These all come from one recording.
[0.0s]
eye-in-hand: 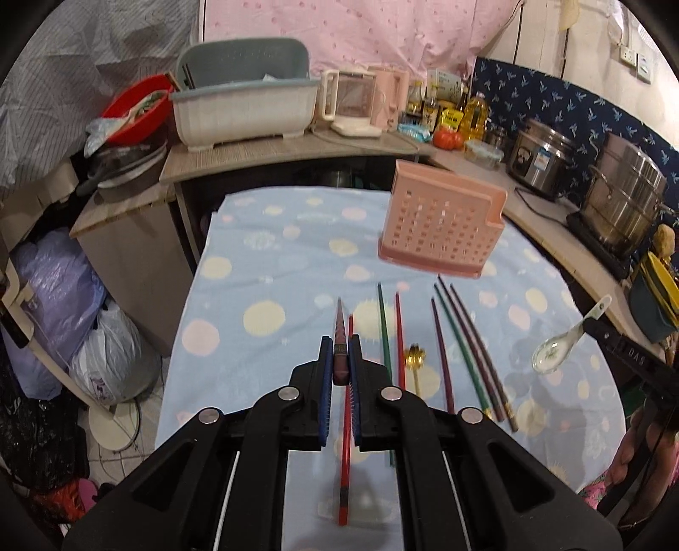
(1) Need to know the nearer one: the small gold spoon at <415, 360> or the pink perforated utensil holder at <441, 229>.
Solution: small gold spoon
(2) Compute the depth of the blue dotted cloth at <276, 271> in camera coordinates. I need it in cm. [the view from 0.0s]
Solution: 36.5
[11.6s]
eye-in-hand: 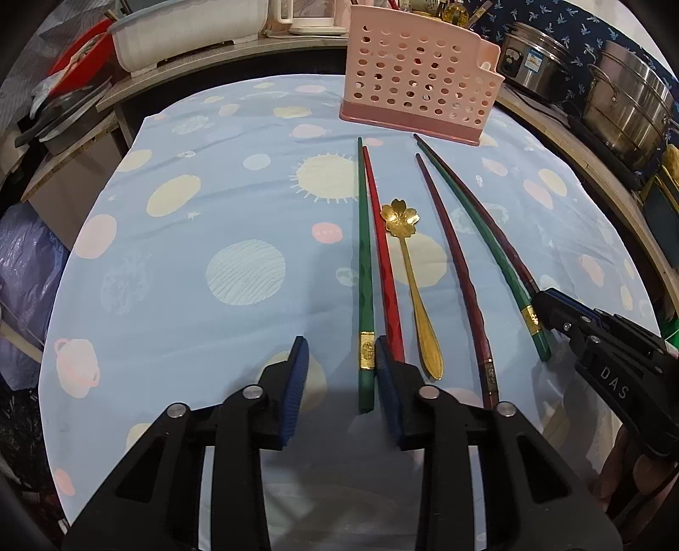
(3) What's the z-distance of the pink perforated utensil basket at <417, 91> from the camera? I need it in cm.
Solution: 22.7
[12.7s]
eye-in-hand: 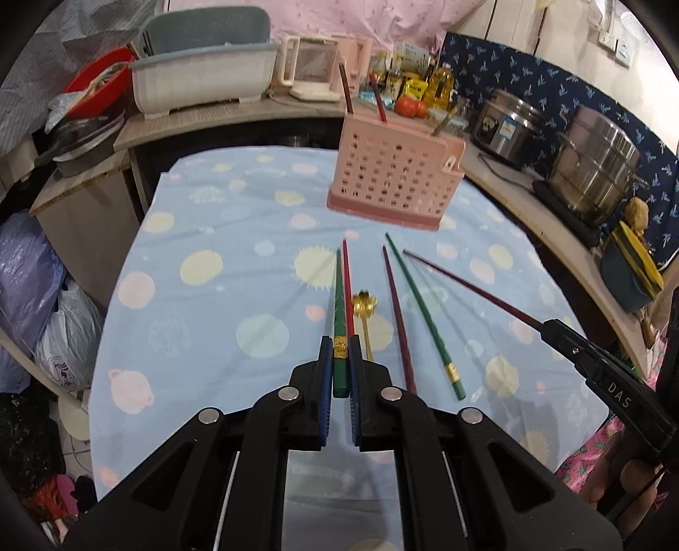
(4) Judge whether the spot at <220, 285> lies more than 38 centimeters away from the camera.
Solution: no
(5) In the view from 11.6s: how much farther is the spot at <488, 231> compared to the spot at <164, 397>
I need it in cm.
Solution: 7.8
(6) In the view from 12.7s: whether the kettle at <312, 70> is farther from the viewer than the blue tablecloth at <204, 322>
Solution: yes
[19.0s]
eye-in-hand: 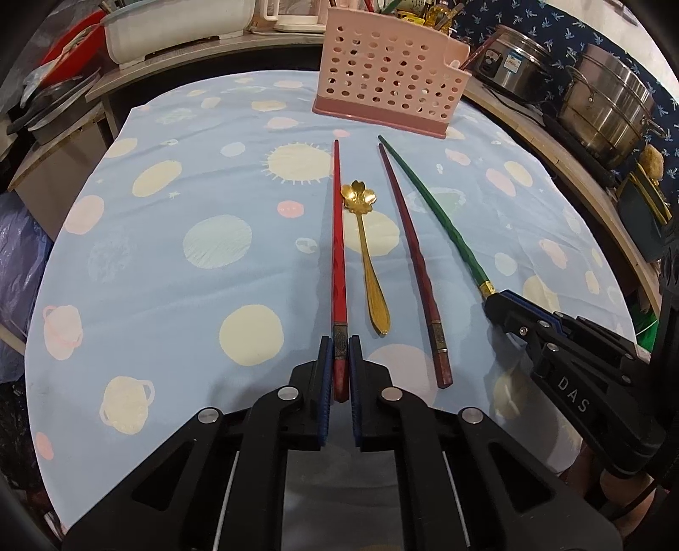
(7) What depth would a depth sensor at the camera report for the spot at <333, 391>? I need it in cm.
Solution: 11.7
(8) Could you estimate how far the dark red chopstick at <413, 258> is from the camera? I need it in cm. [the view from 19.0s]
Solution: 17.5
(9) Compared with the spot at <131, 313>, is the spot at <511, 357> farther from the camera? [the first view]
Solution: no
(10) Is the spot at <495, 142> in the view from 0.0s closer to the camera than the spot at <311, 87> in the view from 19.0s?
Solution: no
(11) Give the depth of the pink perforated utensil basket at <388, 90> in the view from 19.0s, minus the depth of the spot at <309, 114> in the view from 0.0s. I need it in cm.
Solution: -37.6
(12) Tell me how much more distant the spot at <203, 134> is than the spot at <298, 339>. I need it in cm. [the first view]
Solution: 23.9
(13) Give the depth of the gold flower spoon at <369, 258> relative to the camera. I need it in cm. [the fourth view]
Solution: 17.1
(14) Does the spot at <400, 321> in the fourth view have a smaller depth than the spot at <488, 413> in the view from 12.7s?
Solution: yes
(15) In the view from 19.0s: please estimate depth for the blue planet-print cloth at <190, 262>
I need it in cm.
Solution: 14.8
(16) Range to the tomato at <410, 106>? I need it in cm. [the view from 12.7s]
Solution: 81.5
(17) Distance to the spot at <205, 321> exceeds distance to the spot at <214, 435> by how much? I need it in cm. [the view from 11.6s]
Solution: 6.5
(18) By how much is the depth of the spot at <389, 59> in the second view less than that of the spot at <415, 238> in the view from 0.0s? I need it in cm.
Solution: 17.4
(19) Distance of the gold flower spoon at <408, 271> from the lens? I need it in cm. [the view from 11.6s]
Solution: 15.8
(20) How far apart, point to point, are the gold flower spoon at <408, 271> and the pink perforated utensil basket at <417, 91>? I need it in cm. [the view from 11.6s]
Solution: 21.7
